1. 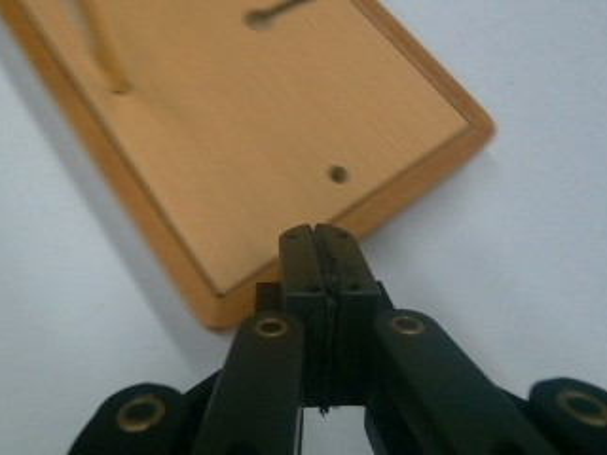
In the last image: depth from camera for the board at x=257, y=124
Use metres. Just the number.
0.133

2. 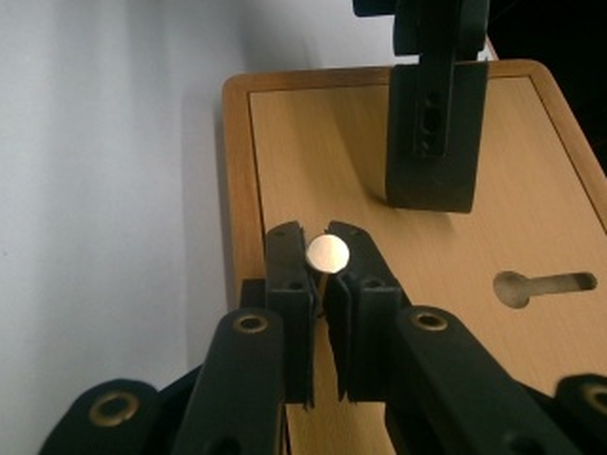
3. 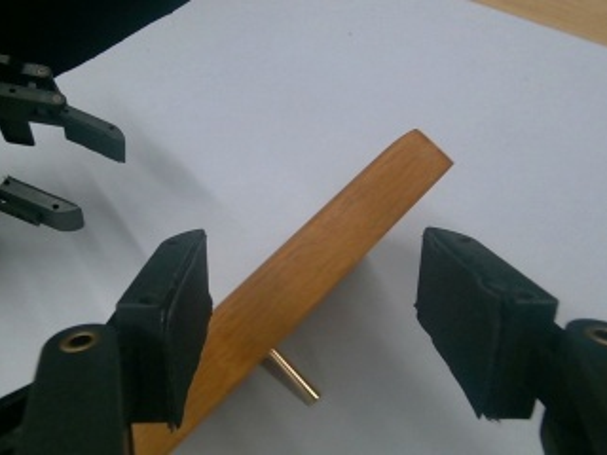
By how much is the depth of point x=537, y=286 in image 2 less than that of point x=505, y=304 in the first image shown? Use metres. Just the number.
0.049

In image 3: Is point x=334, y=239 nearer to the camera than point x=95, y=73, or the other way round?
point x=334, y=239

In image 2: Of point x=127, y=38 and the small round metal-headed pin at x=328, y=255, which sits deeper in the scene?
point x=127, y=38

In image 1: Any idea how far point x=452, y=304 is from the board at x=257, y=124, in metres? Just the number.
0.093

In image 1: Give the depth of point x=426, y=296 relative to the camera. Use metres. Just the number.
0.149

